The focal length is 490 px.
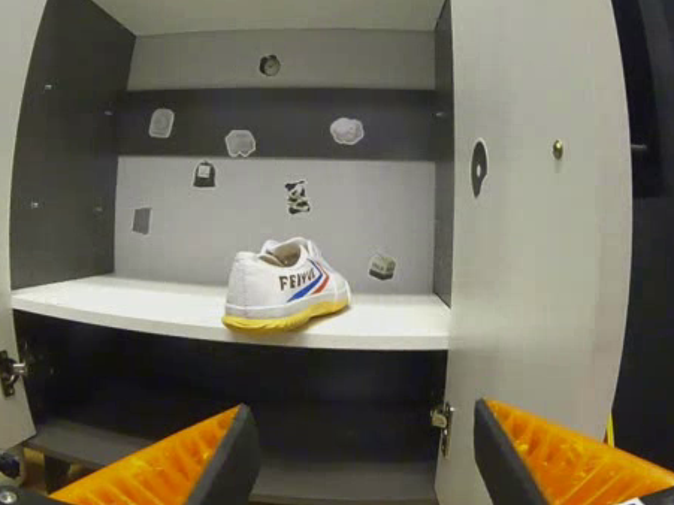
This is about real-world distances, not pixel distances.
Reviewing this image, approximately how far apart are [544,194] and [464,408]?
219 mm

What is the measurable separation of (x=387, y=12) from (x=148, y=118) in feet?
1.385

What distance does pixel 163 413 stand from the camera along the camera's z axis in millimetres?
596

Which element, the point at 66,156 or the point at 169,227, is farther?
the point at 169,227

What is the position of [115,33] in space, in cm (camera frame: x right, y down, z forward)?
(-35.2, -37.1, 61.4)

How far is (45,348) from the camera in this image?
515 mm

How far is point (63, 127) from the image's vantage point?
0.540m

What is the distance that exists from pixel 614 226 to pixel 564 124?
6.1cm

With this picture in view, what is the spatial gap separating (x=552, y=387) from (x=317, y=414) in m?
0.496

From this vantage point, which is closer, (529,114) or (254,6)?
(529,114)

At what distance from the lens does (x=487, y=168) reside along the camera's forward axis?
1.019ft

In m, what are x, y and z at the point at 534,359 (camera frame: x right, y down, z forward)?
(0.096, 0.063, 0.220)

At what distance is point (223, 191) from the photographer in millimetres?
711

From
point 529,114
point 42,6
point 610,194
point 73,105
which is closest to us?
point 610,194

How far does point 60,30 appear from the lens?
47.9cm

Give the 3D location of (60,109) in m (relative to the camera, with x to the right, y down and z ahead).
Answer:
(-0.366, -0.196, 0.525)

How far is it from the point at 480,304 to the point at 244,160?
49.4cm

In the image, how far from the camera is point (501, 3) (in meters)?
0.259

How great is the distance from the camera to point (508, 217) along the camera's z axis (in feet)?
0.882

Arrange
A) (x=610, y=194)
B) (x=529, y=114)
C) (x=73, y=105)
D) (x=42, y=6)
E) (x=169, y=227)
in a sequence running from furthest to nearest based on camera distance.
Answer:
1. (x=169, y=227)
2. (x=73, y=105)
3. (x=42, y=6)
4. (x=529, y=114)
5. (x=610, y=194)

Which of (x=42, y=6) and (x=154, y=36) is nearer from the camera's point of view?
(x=42, y=6)

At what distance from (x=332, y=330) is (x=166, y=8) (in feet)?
1.820

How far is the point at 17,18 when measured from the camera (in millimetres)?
380
